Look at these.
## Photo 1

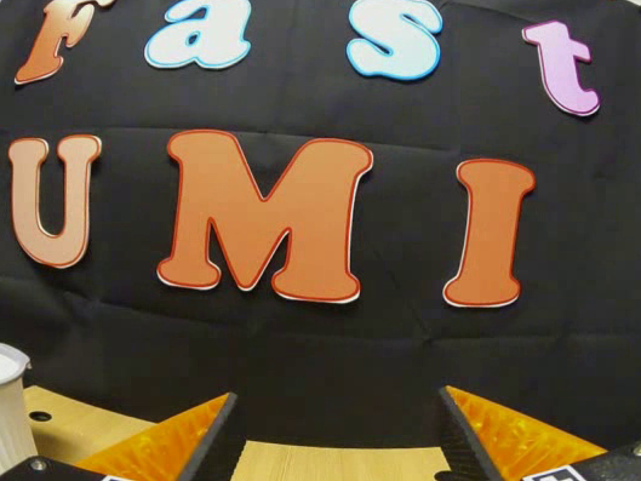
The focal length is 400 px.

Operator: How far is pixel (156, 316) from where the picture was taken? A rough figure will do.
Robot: 739 mm
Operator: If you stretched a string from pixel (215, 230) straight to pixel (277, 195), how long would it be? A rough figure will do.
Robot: 141 mm
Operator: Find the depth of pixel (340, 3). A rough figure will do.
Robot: 704 mm
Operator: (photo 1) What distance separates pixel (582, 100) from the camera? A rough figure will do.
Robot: 684 mm
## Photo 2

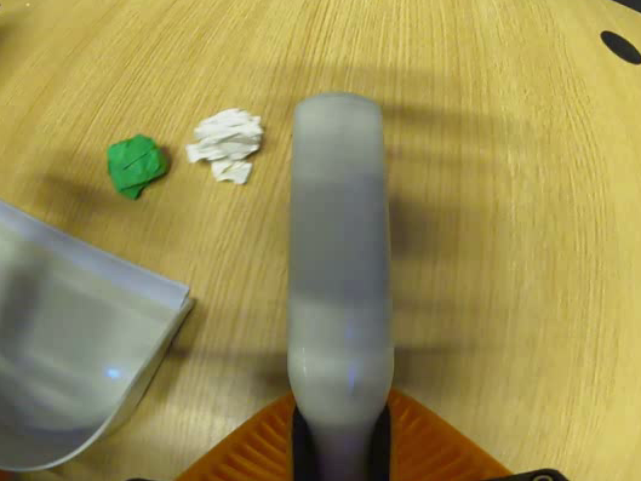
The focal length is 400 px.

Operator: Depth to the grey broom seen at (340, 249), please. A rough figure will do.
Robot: 119 mm
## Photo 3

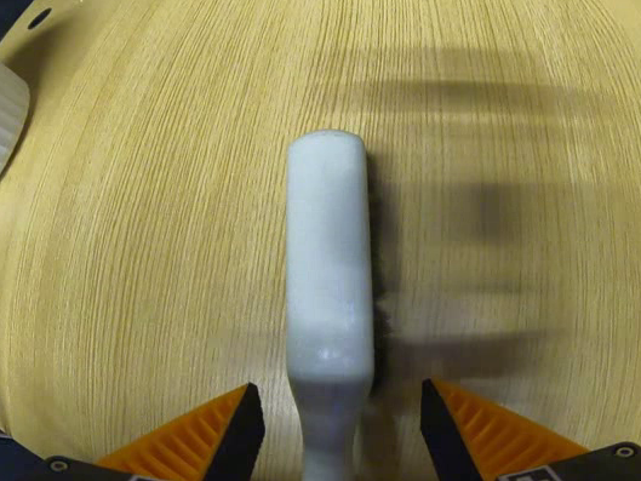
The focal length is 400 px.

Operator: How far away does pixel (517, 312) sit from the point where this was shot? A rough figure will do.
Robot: 161 mm
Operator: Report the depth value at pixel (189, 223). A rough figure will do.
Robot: 210 mm
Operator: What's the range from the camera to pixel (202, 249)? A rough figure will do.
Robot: 204 mm
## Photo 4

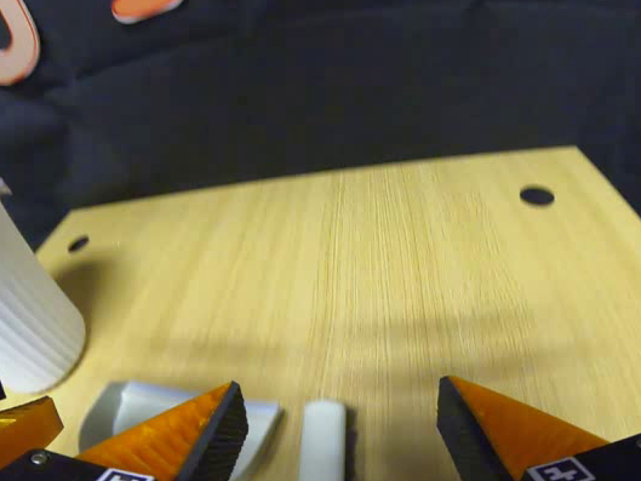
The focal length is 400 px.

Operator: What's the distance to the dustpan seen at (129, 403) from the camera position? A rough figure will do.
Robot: 342 mm
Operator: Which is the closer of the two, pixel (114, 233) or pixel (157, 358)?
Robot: Pixel (157, 358)
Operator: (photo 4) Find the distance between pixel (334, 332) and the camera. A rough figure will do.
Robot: 392 mm
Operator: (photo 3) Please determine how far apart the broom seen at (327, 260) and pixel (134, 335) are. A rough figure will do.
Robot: 133 mm
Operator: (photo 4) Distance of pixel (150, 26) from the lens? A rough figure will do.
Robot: 464 mm
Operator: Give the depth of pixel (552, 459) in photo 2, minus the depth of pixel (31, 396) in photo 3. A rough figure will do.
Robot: -42 mm
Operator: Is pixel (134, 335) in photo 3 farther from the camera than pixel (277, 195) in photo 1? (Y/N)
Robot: N
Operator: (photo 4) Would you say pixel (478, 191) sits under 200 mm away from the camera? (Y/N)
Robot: N
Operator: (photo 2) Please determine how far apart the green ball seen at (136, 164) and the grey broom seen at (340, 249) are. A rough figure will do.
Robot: 158 mm
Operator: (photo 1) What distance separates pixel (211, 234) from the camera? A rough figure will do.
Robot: 721 mm
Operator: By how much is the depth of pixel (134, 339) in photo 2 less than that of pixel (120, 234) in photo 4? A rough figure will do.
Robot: 475 mm
